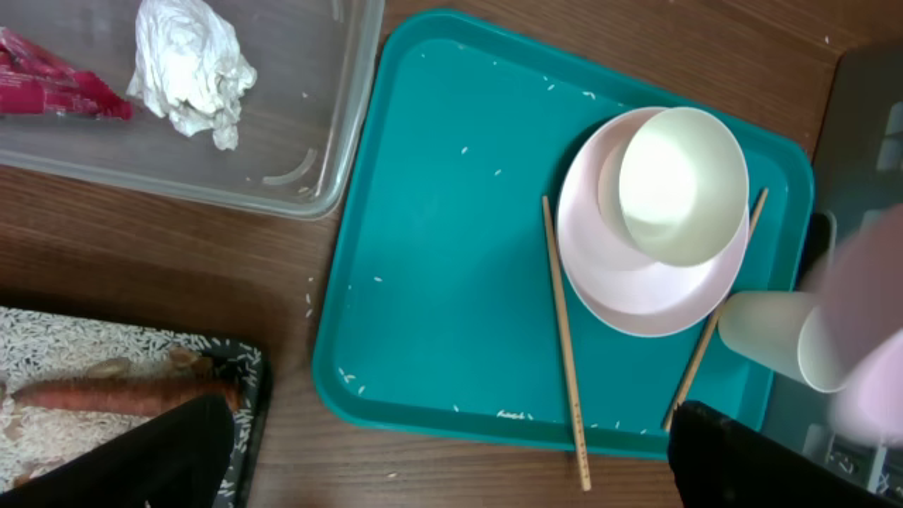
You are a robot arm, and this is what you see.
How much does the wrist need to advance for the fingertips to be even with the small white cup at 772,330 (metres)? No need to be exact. 0.23 metres.
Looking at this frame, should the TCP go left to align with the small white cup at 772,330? Nope.
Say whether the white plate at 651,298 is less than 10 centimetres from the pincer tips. Nope.
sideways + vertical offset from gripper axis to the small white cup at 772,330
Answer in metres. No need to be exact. 0.25 metres right, 0.14 metres down.
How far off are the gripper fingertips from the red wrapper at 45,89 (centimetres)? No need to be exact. 30 centimetres.
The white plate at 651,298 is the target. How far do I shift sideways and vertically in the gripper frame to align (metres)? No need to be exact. 0.17 metres right, 0.13 metres down.
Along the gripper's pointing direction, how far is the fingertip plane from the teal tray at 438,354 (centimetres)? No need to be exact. 21 centimetres.
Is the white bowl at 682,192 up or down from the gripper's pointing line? Down.
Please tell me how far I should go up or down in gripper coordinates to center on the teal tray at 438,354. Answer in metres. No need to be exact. 0.15 metres down.
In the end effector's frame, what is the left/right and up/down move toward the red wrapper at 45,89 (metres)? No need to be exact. 0.22 metres left, 0.04 metres up.
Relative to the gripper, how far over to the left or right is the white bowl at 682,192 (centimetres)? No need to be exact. 19 centimetres right.
